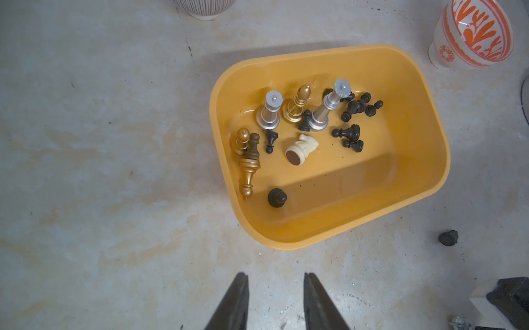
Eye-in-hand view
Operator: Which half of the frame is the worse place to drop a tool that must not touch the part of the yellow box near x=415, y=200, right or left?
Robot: right
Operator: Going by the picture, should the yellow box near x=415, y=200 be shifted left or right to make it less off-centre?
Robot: left
